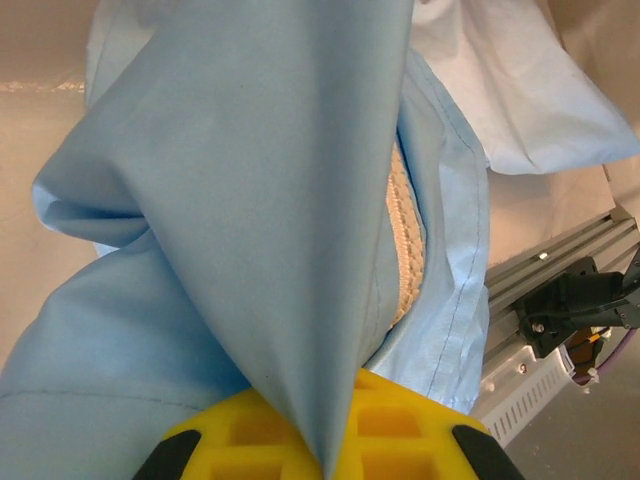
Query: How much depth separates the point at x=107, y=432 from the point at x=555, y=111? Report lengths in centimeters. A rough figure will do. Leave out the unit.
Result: 32
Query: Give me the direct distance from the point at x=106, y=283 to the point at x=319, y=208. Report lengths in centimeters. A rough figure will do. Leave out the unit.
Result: 5
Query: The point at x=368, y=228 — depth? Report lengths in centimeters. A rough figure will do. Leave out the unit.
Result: 7
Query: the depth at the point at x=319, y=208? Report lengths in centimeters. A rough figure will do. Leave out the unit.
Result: 7
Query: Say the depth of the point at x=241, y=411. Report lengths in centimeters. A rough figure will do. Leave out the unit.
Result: 7
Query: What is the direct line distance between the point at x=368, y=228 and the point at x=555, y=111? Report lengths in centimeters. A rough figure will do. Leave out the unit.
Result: 43
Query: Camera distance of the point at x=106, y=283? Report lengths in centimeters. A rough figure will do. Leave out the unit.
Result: 8
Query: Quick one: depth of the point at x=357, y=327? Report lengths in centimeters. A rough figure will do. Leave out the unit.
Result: 6
